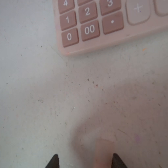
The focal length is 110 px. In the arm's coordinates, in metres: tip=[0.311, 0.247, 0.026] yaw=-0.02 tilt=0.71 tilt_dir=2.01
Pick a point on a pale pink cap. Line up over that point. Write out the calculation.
Pale pink cap: pixel (102, 166)
Where the gripper would land: (87, 154)
Offset right in the image ~ 0.015 m
Offset up in the image ~ -0.009 m
Image right, in the arm's axes = (cos(yaw), sin(yaw)) = (cos(-0.02), sin(-0.02)) = (1.000, -0.020)
Image up, in the arm's axes = (-sin(yaw), cos(yaw)) = (0.020, 1.000)
Move = offset right * image right + offset up * image up = 0.015 * (1.000, -0.020) + (-0.009) * (0.020, 1.000) = (0.015, -0.009) m
Goal = tip + move = (0.311, 0.247) + (0.015, -0.009) = (0.326, 0.238) m
Distance to move = sqrt(0.015**2 + (-0.009)**2) = 0.017 m
Already lined up (within 0.02 m)? 0.017 < 0.02, so yes
